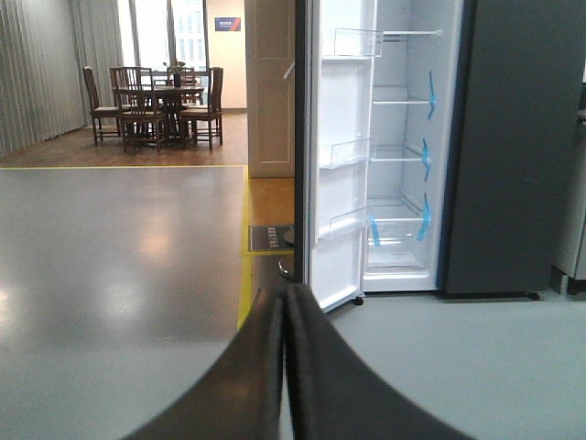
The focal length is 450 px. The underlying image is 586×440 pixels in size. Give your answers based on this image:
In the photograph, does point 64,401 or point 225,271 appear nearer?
point 64,401

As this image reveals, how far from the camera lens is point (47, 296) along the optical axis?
83.00 inches

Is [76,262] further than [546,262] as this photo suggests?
Yes

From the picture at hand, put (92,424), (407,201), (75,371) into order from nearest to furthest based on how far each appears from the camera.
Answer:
(92,424)
(75,371)
(407,201)

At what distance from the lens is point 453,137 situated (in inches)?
73.50

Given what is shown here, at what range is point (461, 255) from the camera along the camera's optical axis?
6.420ft

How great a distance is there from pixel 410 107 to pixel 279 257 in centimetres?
104.1

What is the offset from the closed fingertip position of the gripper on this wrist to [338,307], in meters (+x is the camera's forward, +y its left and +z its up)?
(1.859, -0.245, -0.438)

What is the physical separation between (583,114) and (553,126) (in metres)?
0.267

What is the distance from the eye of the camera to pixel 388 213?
7.672ft

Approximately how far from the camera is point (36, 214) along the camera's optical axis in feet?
10.874

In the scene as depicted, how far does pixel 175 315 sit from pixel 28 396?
60.3 cm

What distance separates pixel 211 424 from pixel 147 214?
10.968 ft

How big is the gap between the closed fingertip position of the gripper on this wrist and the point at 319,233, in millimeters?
1557

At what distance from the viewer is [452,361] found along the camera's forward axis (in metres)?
1.616

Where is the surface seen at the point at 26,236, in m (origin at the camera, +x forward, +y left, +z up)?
(2.886, 1.620, -0.224)

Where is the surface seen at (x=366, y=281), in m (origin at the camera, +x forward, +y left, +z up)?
(2.058, -0.384, -0.370)

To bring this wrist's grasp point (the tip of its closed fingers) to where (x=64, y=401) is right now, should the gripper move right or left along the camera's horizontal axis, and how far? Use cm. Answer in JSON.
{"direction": "left", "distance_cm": 68.5}

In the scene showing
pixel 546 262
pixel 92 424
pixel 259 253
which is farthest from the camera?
pixel 259 253

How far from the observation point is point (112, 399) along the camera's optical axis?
1443mm

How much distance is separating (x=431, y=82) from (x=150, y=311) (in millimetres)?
1579

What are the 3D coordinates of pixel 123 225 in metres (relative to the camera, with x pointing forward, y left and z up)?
(3.064, 1.073, -0.165)

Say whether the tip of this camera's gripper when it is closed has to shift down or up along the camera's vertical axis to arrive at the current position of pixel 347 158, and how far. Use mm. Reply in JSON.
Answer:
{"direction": "up", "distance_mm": 184}

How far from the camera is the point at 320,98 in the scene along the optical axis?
5.071 feet

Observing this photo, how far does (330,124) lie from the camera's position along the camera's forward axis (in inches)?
63.32

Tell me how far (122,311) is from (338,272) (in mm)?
947

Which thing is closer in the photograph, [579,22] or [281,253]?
[579,22]
